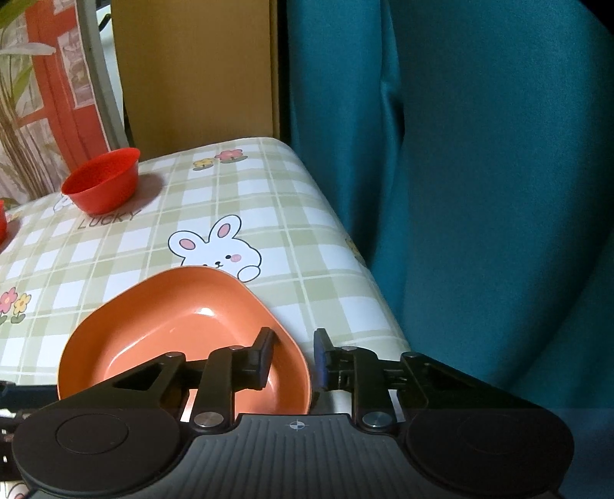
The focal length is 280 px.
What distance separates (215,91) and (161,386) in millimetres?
478

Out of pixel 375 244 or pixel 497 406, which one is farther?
pixel 375 244

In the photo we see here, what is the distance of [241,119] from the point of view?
1.460ft

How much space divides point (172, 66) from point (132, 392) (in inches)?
19.58

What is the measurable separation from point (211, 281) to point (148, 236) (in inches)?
5.21

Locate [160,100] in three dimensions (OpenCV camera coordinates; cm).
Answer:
(-23.0, -29.3, 40.2)

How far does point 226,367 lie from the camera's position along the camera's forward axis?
8.1 centimetres

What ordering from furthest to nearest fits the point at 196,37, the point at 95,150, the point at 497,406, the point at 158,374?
1. the point at 95,150
2. the point at 196,37
3. the point at 158,374
4. the point at 497,406

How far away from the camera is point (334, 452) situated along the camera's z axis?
4.8 cm

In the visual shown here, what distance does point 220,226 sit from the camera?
27.3cm

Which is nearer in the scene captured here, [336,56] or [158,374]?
[158,374]

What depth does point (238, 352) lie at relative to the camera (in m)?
0.09

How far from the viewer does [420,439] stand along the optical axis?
0.155 ft

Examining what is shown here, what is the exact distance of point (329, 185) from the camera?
1.342ft

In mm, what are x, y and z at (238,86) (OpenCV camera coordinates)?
(-89, -300, 399)

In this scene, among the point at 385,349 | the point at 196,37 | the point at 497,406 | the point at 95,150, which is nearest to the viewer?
the point at 497,406

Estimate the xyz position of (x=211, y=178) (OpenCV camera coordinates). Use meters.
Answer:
(-0.103, -0.115, 0.344)

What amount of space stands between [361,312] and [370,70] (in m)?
0.27

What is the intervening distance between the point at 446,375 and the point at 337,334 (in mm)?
124

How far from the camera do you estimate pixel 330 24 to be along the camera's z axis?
262mm

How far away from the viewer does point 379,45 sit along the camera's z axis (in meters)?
0.24

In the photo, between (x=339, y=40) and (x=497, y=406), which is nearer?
(x=497, y=406)

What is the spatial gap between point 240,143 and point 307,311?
0.34 m
